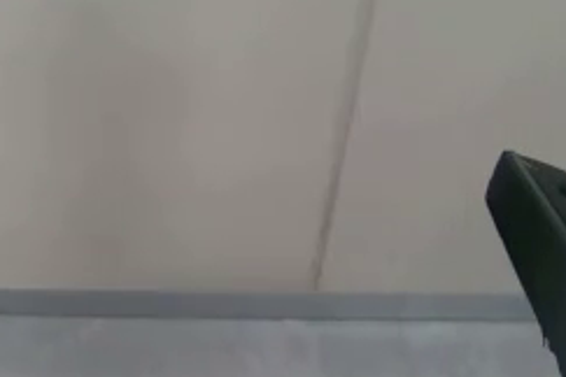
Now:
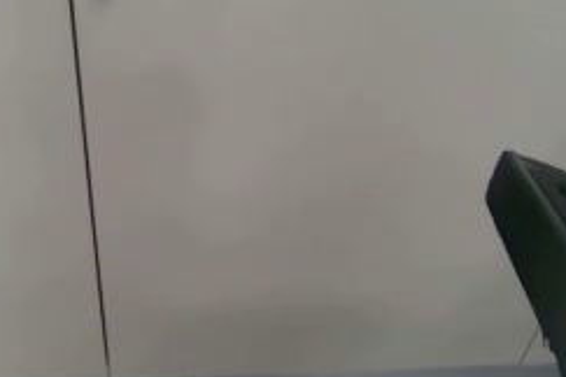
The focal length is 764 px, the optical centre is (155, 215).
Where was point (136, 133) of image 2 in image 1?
[407, 40]
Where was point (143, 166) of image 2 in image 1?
[404, 71]
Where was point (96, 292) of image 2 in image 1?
[328, 193]
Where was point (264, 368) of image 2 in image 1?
[454, 276]
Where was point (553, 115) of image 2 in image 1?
out of view
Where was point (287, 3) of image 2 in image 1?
out of view
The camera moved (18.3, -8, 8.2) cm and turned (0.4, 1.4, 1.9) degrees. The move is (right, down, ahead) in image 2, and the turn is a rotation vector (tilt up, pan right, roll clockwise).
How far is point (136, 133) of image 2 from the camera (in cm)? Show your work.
Same point in image 1: (407, 40)
Lens distortion: small
Corrected for the turn = (407, 40) rotated by (-0.4, -1.4, -1.9) degrees = (380, 39)
Shift in x = 380 − 136 = 244 px
Pixels from centre = 380 − 155 = 225 px
Depth = (focal length × move right − pixels from centre × move ahead) ÷ shift = (764 × 18.3 − 225 × 8.2) ÷ 244 = (13981.2 − 1845) ÷ 244 = 12136.2 ÷ 244 = 49.7 cm
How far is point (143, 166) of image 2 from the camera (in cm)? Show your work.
Same point in image 1: (404, 71)
Lens distortion: small
Corrected for the turn = (404, 71) rotated by (-0.4, -1.4, -1.9) degrees = (378, 70)
Shift in x = 378 − 143 = 235 px
Pixels from centre = 378 − 155 = 223 px
Depth = (focal length × move right − pixels from centre × move ahead) ÷ shift = (764 × 18.3 − 223 × 8.2) ÷ 235 = (13981.2 − 1828.6) ÷ 235 = 12152.6 ÷ 235 = 51.7 cm
